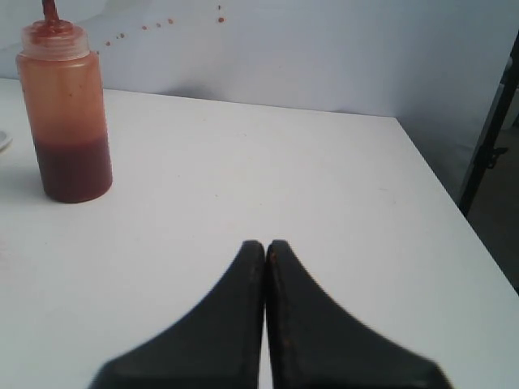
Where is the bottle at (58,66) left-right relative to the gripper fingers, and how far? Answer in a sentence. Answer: The left/right gap between the gripper fingers and the bottle at (58,66) measures 178 mm left.
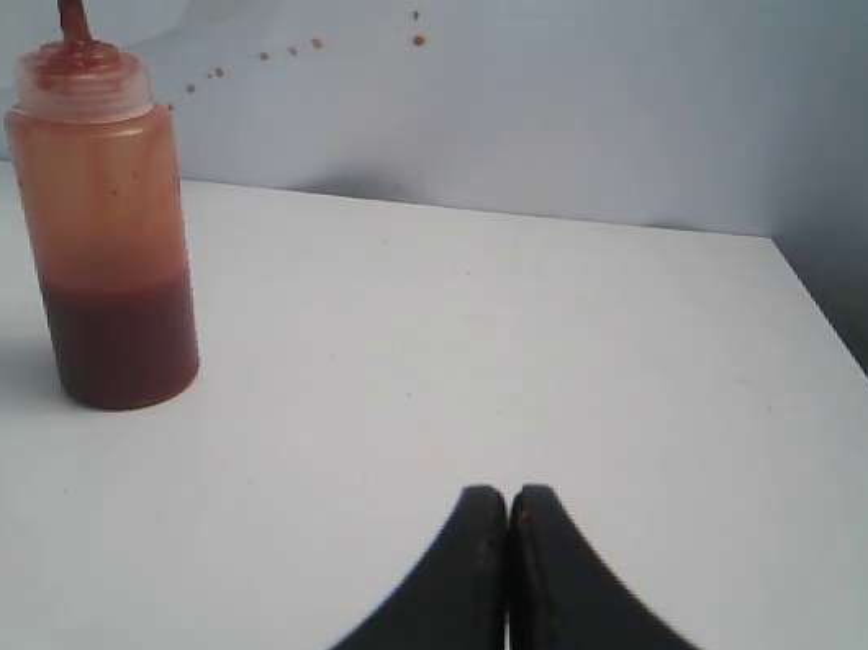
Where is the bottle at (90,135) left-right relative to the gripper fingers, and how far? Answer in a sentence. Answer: The left/right gap between the gripper fingers and the bottle at (90,135) measures 178 mm left.
